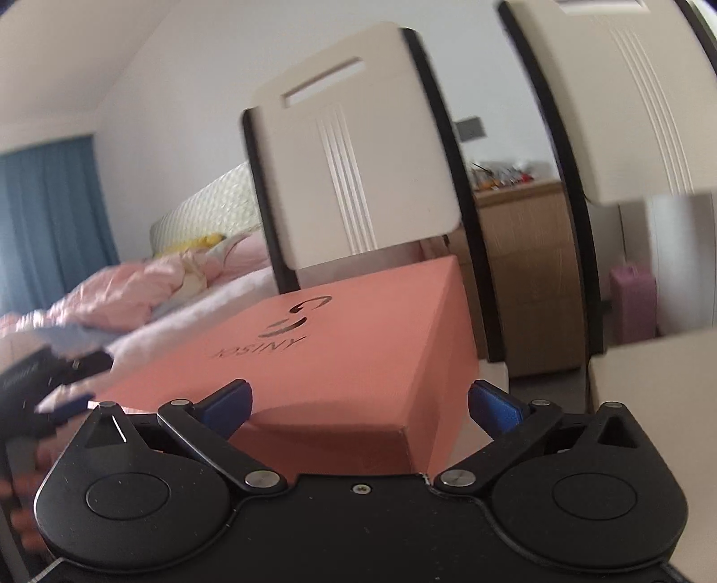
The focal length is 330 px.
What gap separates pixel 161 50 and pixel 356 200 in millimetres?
2283

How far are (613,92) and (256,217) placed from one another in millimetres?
1433

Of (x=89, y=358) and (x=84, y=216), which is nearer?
(x=89, y=358)

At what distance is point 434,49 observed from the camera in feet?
3.255

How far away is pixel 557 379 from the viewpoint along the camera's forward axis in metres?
0.866

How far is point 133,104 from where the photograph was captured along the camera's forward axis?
5.510ft

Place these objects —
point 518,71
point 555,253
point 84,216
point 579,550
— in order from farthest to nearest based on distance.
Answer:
point 84,216, point 518,71, point 555,253, point 579,550

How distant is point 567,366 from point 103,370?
3.394 ft

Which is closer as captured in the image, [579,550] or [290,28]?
[579,550]

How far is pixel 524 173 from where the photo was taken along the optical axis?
97.7 centimetres

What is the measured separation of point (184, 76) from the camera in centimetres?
144.0

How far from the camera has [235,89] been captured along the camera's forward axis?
1360 mm

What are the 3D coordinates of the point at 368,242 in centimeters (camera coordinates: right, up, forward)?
(0.5, 8.0, 45.4)

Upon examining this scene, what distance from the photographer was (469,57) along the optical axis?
95.8cm

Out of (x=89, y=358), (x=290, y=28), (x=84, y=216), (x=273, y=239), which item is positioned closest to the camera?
(x=89, y=358)

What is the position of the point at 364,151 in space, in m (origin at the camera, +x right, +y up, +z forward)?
(0.000, 0.203, 0.420)

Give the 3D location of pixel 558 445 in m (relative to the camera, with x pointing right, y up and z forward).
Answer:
(0.054, -0.040, 0.075)

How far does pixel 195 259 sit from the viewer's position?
1008 millimetres

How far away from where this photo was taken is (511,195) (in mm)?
739

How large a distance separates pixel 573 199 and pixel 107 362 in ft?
1.573

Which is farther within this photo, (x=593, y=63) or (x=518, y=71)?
(x=518, y=71)

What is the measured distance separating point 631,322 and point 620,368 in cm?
72.9

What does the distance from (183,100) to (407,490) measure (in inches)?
86.16
